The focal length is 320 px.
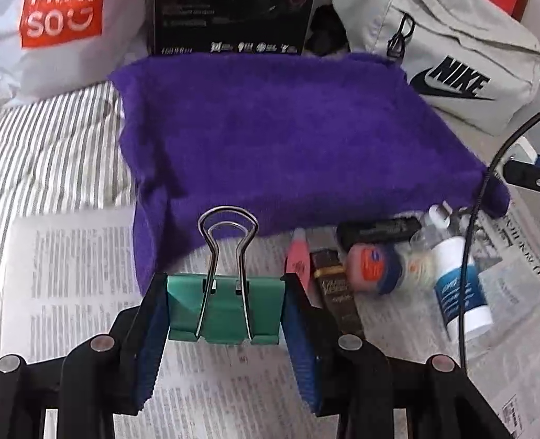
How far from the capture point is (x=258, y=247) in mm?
227

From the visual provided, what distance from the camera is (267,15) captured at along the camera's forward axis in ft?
1.178

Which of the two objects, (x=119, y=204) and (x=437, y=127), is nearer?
(x=119, y=204)

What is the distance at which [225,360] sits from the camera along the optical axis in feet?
0.578

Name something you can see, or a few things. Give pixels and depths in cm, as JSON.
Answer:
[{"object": "newspaper", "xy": [84, 271], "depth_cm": 18.5}, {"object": "purple towel", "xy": [282, 140], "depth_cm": 29.6}]

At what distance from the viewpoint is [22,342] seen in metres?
0.146

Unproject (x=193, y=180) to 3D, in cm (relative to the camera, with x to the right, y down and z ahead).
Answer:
(-6.0, -3.1, 24.6)

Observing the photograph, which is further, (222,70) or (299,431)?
(222,70)

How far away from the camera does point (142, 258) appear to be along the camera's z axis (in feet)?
0.566

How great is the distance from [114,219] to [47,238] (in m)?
0.054

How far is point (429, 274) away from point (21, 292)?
28.2 cm

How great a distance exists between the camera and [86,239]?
0.652 feet

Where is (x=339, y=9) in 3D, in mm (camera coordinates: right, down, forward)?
(117, -312, 404)

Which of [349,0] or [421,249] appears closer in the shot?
[421,249]

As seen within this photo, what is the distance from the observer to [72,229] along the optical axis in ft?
0.655

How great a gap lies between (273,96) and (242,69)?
1.81 inches

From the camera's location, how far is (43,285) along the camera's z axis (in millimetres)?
171

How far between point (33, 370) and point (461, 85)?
51.3cm
